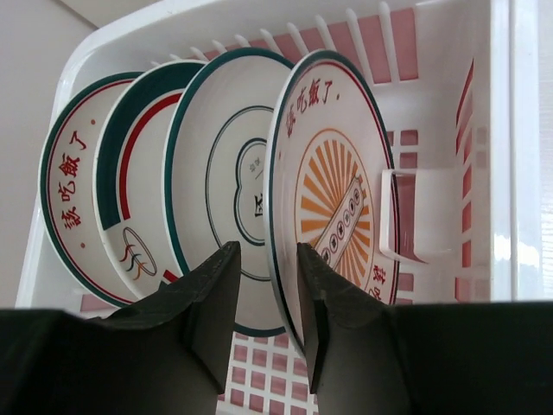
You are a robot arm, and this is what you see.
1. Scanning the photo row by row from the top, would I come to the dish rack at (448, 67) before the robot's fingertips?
yes
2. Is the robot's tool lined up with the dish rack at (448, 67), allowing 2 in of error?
no
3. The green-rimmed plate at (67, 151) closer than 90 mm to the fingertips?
no
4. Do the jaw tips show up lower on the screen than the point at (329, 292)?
no
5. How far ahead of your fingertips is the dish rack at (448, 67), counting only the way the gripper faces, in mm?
139
